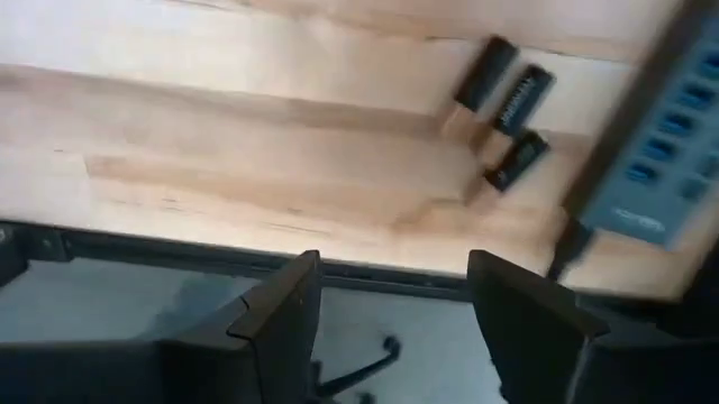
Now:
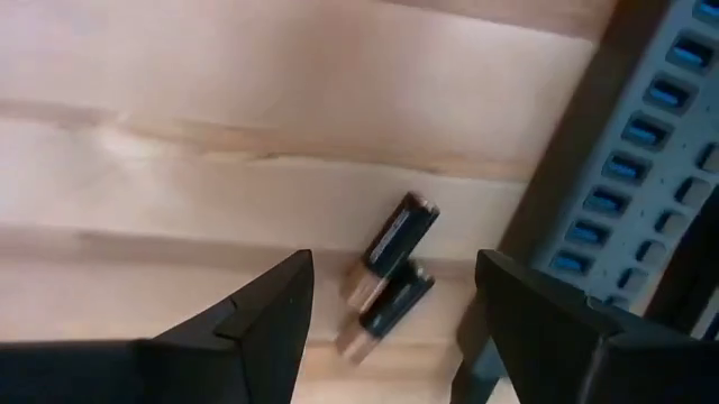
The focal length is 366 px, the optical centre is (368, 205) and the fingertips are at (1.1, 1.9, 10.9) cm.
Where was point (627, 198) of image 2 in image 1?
out of view
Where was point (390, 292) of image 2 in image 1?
[514, 151]
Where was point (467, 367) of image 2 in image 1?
[575, 218]
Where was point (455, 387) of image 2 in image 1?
[559, 245]
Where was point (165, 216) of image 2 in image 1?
[345, 88]
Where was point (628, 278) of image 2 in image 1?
out of view
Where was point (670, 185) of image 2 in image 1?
out of view
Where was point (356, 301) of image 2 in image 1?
[487, 156]
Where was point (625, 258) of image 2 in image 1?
out of view
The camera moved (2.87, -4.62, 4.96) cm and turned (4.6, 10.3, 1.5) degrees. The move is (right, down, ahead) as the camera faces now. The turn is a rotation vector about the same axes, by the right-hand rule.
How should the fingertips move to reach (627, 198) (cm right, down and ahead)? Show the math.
Match in image 1: out of view, so can't triangulate
Depth by eye ~ 12.5 cm
Right of the camera = (x - centre x) * depth / focal length = (627 - 368) * 12.5 / 366 = 8.8 cm
Down from the camera = (y - centre y) * depth / focal length = (198 - 205) * 12.5 / 366 = -0.2 cm
From the fingertips = (right, down, depth) - fingertips = (8.8, -0.2, 12.5) - (1.1, 1.9, 10.9) = (7.7, -2.1, 1.6) cm
Between the fingers? no
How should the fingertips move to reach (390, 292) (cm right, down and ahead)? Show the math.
Match in image 1: (514, 151)
Lens distortion: small
Without the rotation = (514, 151) rotated by (-4.6, -10.3, -1.5) degrees = (440, 180)
Parallax in y = 180 - 292 = -112 px
Pixels from centre = 180 - 205 = -25 px
Depth = (focal length * move down - pixels from centre * move ahead) / parallax = (366 * (-4.62) - (-25) * 4.96) / (-112) = (-1690.92 - (-124)) / (-112) = -1566.92 / (-112) = 14.0 cm
Right of the camera = (x - centre x) * depth / focal length = (390 - 368) * 14.0 / 366 = 0.8 cm
Down from the camera = (y - centre y) * depth / focal length = (292 - 205) * 14.0 / 366 = 3.3 cm
From the fingertips = (right, down, depth) - fingertips = (0.8, 3.3, 14.0) - (1.1, 1.9, 10.9) = (-0.3, 1.4, 3.1) cm
Between the fingers? no
